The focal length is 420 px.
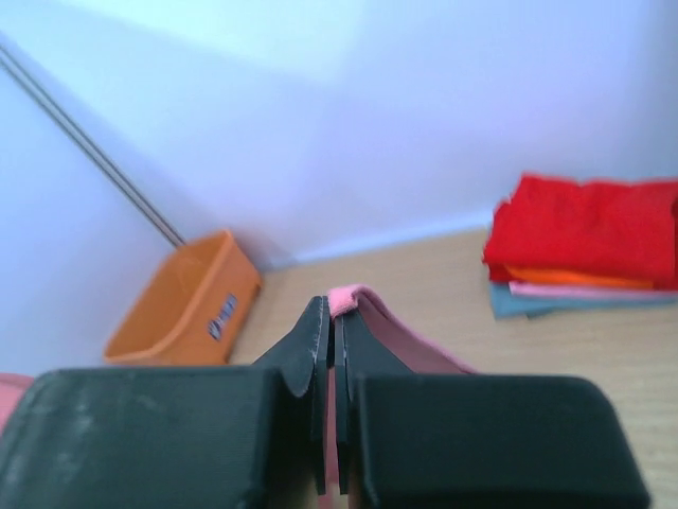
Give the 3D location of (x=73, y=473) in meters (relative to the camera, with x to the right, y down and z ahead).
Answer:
(-0.019, 0.016, 0.030)

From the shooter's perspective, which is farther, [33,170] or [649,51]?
[33,170]

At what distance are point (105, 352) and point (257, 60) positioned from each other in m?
0.736

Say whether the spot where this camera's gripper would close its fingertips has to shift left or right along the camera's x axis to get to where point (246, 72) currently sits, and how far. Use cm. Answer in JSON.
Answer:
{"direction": "left", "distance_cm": 18.0}

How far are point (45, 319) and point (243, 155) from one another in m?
0.551

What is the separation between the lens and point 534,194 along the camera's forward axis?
0.704m

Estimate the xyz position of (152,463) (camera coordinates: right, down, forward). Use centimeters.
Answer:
(-1.4, 1.5, 3.0)

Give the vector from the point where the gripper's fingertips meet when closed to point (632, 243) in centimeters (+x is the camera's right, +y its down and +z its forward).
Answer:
(40.3, -3.3, 41.3)

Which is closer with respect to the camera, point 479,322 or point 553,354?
point 553,354

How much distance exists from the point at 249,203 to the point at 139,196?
0.311 m

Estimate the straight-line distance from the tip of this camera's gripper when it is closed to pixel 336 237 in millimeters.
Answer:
926

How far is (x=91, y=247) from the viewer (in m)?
0.989

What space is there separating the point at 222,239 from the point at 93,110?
1.356ft

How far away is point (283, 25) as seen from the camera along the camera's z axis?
2.379 feet

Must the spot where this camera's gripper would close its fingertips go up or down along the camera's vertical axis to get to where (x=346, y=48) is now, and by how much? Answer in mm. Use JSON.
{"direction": "up", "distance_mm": 381}

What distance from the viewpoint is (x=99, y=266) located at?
0.997m

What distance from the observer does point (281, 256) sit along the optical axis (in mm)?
1173

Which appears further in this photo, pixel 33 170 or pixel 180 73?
pixel 33 170

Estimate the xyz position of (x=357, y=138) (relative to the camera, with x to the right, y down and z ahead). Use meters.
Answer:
(0.035, -0.237, 0.852)

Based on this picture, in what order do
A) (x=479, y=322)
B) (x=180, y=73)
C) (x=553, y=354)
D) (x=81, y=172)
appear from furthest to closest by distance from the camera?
(x=81, y=172) > (x=180, y=73) > (x=479, y=322) > (x=553, y=354)

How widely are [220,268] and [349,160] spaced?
0.389 metres

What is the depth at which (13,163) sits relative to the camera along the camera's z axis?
86.7 cm

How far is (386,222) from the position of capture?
3.289 feet

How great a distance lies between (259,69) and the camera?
79.0cm

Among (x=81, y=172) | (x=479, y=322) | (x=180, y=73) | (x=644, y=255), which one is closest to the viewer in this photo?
(x=644, y=255)

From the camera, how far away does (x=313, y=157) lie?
90.9cm

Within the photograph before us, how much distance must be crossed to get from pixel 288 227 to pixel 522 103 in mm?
611
